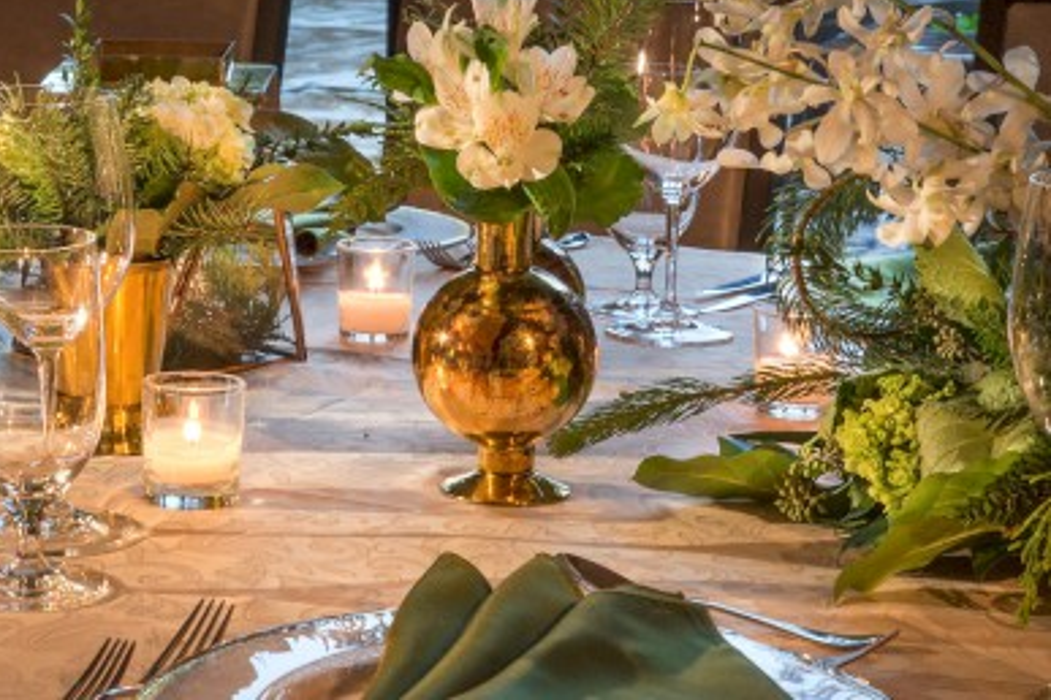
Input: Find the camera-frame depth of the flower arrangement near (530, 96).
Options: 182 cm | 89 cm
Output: 182 cm
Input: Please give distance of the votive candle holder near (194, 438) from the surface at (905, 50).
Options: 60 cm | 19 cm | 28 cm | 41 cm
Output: 41 cm
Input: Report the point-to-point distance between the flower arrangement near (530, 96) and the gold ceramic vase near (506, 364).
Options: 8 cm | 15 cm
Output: 15 cm
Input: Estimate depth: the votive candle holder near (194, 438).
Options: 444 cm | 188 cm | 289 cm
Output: 188 cm
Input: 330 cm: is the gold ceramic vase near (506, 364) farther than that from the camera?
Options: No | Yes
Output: No
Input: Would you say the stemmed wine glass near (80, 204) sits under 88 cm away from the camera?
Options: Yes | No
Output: No
